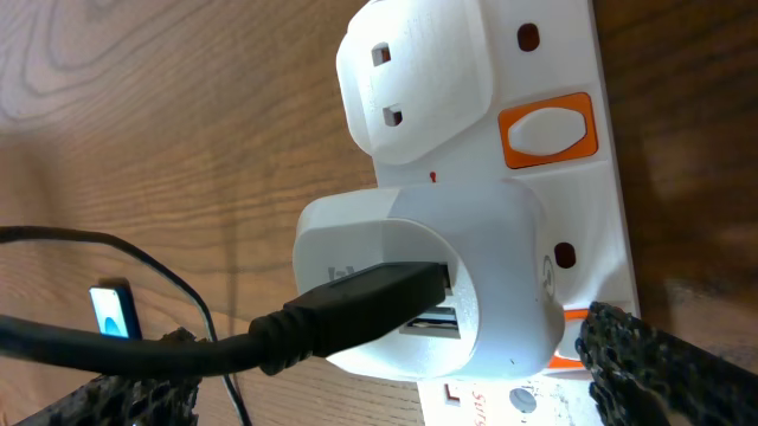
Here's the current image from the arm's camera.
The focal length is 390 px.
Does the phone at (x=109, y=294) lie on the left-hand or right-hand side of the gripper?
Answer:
left
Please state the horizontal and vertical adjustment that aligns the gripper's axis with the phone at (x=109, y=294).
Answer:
left by 231 mm, down by 131 mm
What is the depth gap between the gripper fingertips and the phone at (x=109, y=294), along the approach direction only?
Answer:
around 197 mm
